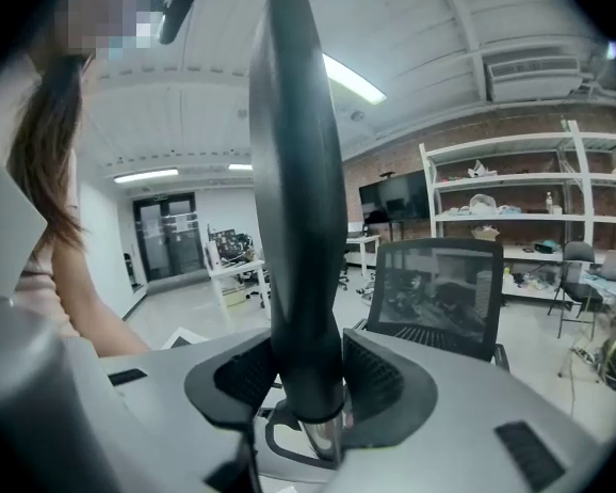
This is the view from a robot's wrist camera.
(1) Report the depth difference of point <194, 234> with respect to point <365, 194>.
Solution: Approximately 1.51 m
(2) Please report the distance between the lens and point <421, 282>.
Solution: Approximately 0.55 m
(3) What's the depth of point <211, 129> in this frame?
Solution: Approximately 2.24 m
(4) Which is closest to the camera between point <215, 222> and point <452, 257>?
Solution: Point <452, 257>
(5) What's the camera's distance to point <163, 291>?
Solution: Approximately 3.69 m
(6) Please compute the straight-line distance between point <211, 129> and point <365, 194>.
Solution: Approximately 3.07 m
